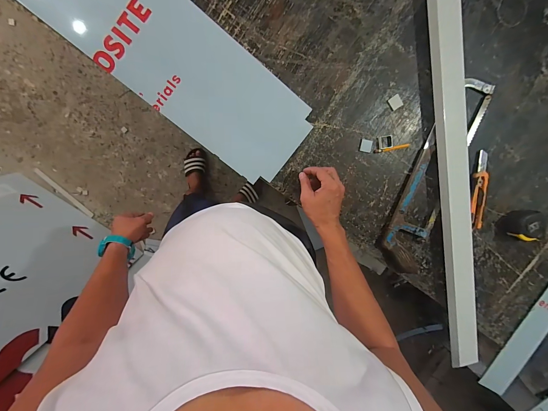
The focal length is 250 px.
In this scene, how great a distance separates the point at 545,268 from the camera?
0.632m

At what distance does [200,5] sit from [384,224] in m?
0.599

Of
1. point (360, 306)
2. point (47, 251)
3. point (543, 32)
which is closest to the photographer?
point (360, 306)

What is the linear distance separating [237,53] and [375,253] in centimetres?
53.7

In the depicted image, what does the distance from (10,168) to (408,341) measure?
251.8cm

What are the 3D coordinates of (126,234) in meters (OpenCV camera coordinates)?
(-0.333, 0.065, 0.556)

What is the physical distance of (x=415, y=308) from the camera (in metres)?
1.565

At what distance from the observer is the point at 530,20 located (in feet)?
1.815

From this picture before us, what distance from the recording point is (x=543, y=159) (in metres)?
0.605

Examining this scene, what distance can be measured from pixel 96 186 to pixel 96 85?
1.666 feet

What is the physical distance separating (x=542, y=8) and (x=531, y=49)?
0.282ft

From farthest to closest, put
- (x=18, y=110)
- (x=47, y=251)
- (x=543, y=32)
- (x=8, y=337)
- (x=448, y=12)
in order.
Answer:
(x=18, y=110)
(x=47, y=251)
(x=8, y=337)
(x=543, y=32)
(x=448, y=12)

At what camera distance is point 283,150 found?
0.553m

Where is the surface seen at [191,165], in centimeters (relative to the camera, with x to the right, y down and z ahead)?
(-43.3, -21.0, 130.8)

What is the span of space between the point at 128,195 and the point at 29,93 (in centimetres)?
67.3

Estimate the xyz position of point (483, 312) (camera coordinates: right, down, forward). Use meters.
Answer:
(0.544, 0.277, 0.647)

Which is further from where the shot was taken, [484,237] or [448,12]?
[484,237]

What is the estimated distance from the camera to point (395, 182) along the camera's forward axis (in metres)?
0.576

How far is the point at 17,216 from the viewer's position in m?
1.107

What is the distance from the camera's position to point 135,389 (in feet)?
0.568

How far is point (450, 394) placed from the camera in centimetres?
154.6

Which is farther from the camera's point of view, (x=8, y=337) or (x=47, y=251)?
(x=47, y=251)

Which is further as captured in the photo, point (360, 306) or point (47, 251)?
point (47, 251)
